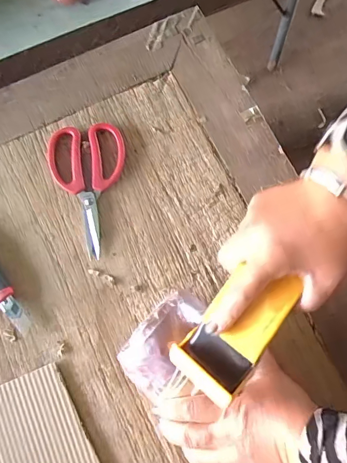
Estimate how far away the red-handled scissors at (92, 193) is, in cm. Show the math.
Edges: (98, 123), (97, 260)
Actual span across the line of sight ≈ 19.0 cm
Span in the image = sqrt((98 - 97)^2 + (260 - 123)^2) = 137 px
Focal length ≈ 370 px
Depth = focal length * actual span / span in the image = 370 * 19.0 / 137 = 51.3 cm
